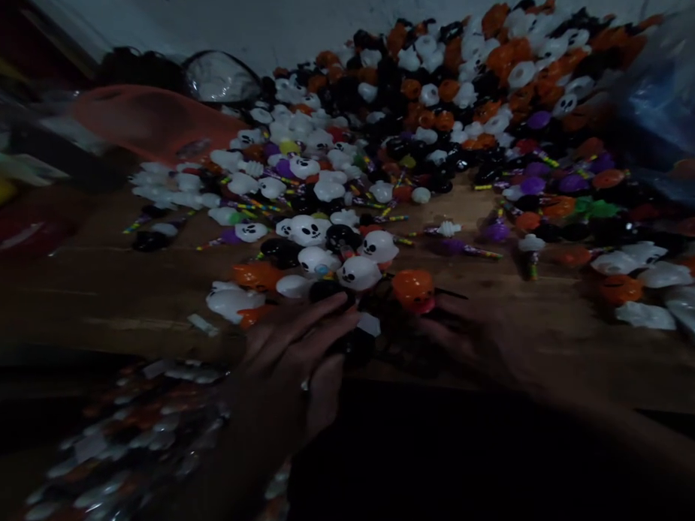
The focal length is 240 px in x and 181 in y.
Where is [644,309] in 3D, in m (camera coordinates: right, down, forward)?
(0.321, 0.071, 0.198)

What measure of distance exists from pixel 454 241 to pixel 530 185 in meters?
0.164

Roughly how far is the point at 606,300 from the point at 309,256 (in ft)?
1.132

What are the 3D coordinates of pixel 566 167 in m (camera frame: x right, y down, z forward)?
(0.344, -0.198, 0.315)

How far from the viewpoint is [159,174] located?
0.546 m

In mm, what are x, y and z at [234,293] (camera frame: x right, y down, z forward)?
(-96, 39, 231)

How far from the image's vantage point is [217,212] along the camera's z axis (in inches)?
16.93

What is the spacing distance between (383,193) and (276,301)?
10.45 inches

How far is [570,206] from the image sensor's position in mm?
279

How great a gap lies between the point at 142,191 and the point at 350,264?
1.686ft

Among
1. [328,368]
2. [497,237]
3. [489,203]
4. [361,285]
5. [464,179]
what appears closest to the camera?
[328,368]

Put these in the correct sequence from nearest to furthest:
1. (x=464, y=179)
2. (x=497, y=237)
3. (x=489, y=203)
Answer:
(x=497, y=237) → (x=489, y=203) → (x=464, y=179)

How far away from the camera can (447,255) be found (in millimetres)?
313

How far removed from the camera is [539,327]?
232 mm

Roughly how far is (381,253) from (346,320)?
96 millimetres

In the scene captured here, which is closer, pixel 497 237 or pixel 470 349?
pixel 470 349

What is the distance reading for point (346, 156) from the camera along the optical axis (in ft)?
1.275

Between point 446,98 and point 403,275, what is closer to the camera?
point 403,275

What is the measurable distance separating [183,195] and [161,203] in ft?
0.309

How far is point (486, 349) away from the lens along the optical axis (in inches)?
6.54

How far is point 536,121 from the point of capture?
0.332 m

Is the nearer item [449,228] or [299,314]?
[299,314]

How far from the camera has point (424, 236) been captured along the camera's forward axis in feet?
1.103
